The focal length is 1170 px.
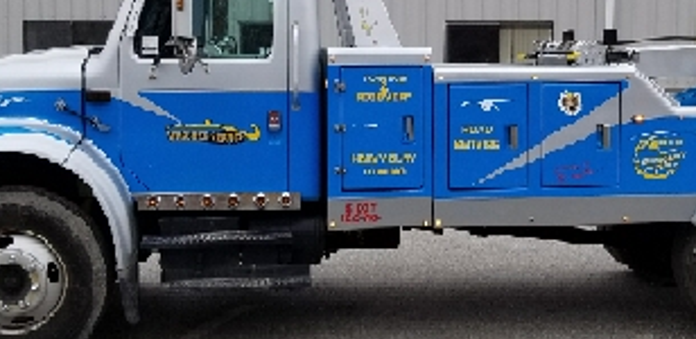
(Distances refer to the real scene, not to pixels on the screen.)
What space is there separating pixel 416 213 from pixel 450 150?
1.37 feet

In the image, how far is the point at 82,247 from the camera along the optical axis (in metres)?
6.54

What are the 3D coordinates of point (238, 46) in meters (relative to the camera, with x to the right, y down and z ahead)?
(-0.62, -0.71, 6.71)

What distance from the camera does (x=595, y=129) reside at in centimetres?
673

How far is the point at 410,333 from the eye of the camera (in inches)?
291

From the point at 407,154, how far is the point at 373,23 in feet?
3.68

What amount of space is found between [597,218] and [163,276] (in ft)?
8.35

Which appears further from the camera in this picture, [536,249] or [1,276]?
[536,249]

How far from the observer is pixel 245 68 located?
667 centimetres

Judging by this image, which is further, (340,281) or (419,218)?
(340,281)

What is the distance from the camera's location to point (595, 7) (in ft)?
56.7

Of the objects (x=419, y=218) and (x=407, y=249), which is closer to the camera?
(x=419, y=218)

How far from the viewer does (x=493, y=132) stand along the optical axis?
670 centimetres

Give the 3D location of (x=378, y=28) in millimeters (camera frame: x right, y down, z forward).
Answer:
(194, -897, 7385)

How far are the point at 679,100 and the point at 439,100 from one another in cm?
162

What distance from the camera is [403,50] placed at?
21.8 feet

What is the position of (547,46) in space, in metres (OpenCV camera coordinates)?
(1.34, -0.83, 7.74)

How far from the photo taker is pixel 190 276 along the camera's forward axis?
6.78 metres

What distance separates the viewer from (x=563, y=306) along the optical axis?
8160mm

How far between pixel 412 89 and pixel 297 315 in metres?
2.07

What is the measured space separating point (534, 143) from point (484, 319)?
1.56 m
